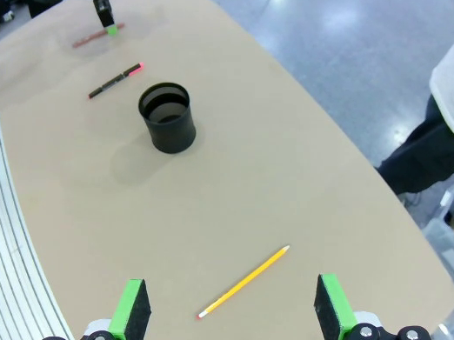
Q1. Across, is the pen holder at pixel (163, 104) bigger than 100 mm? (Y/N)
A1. N

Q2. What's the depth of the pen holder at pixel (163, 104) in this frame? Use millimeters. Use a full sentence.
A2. As far as I can tell, the pen holder at pixel (163, 104) is 527 mm from the camera.

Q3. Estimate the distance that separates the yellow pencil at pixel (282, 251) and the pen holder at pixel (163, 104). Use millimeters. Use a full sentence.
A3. The yellow pencil at pixel (282, 251) and the pen holder at pixel (163, 104) are 317 mm apart.

